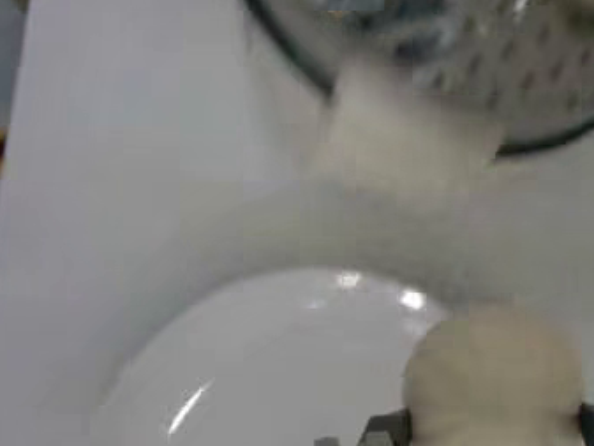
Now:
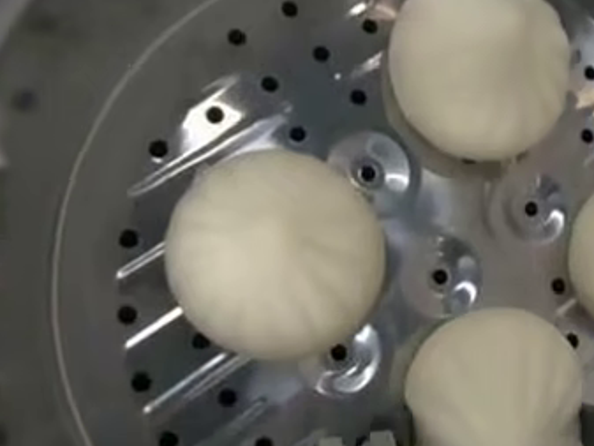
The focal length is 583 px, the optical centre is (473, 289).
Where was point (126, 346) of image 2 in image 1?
out of view
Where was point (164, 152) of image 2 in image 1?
out of view
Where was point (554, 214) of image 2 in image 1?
out of view
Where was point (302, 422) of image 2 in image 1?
out of view
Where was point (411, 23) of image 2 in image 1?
out of view
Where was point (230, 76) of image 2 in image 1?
out of view
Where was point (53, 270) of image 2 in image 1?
out of view
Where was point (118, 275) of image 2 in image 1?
out of view
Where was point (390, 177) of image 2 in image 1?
out of view
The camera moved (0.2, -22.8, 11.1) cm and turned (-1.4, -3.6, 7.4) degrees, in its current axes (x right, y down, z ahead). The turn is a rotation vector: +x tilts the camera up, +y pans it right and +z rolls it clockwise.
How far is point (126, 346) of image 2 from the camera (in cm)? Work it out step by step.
Match in image 1: out of view, so can't triangulate
Depth by eye ≈ 21.0 cm
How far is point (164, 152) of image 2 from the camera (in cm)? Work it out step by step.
Match in image 1: out of view, so can't triangulate
Depth by eye ≈ 22.2 cm
